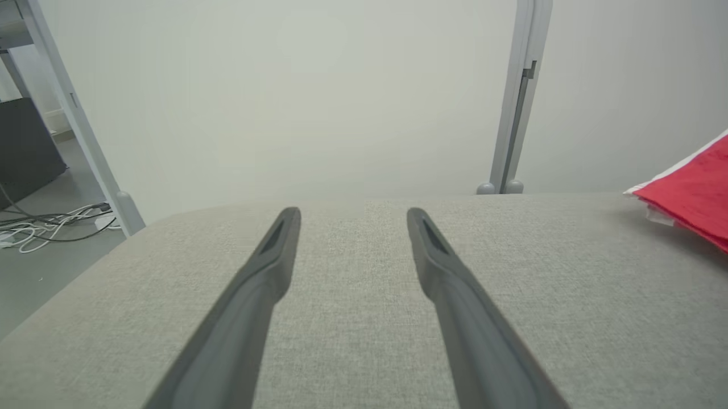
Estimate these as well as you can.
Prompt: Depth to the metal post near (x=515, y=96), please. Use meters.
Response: 0.580 m

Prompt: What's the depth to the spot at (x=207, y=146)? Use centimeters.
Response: 69.2 cm

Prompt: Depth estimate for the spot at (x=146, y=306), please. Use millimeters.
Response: 236 mm

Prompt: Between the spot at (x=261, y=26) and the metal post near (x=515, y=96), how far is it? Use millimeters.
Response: 536 mm

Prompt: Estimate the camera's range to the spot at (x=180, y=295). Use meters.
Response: 0.245 m

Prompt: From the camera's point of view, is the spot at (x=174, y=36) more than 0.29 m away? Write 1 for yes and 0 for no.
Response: 1

